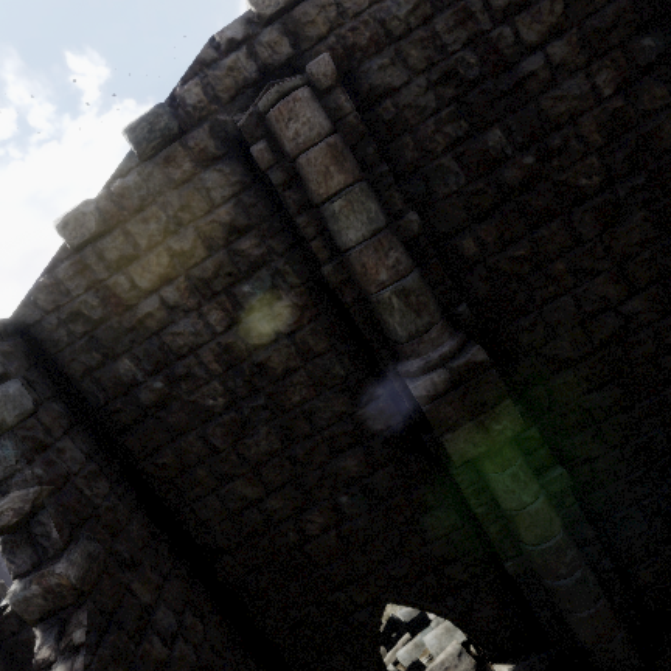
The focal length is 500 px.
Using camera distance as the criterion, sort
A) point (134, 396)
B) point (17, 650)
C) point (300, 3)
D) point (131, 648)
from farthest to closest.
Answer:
point (17, 650) → point (134, 396) → point (300, 3) → point (131, 648)

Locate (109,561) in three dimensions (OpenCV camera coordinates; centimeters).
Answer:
(-270, 269, 574)

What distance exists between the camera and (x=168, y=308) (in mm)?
6660

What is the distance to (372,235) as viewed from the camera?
19.5 ft

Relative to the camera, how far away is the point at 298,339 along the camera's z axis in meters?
6.79

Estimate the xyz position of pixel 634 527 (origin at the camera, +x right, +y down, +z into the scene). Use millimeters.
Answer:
(4407, 2842, 7407)

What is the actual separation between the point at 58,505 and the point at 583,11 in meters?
8.44

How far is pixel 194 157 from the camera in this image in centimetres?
632

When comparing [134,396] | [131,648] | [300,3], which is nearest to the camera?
[131,648]

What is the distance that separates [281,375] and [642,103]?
223 inches

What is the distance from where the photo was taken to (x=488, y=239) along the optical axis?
6.61 meters

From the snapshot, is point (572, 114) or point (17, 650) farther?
point (17, 650)

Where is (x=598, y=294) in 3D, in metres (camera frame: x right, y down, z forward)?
(3.48, -0.54, 6.74)

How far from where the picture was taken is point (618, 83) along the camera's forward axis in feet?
20.6

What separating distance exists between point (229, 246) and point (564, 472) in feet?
17.9

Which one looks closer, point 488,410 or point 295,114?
point 295,114

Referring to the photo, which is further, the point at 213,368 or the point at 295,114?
the point at 213,368

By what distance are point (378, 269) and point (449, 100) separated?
2300mm

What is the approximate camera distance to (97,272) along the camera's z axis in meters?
6.55

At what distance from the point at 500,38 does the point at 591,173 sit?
1.99m

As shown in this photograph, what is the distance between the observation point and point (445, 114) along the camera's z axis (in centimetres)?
631

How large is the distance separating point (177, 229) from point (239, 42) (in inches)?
92.9

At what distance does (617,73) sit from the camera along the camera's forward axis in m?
6.25
